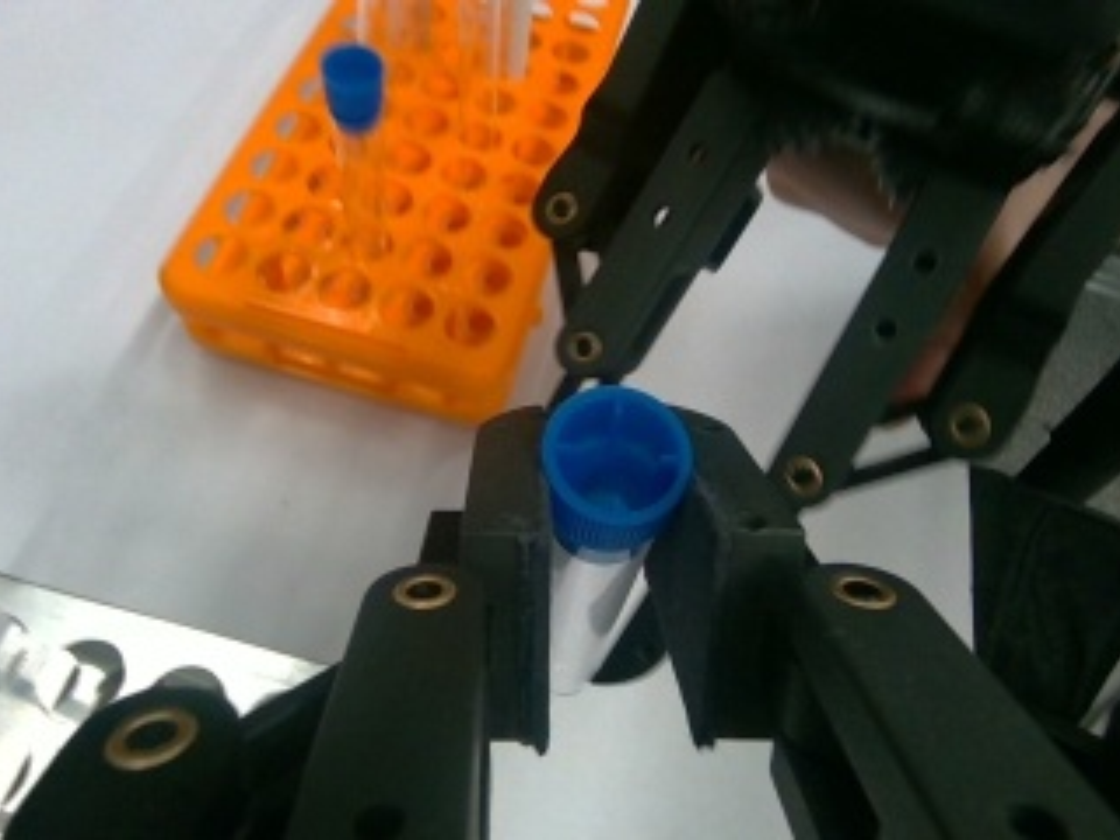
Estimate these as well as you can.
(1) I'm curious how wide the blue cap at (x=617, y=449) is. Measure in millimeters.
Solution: 16 mm.
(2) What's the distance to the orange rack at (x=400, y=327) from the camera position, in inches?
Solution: 10.0 in.
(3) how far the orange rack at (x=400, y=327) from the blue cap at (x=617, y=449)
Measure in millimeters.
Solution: 184 mm.
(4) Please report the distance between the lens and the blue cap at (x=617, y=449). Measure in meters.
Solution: 0.081 m.
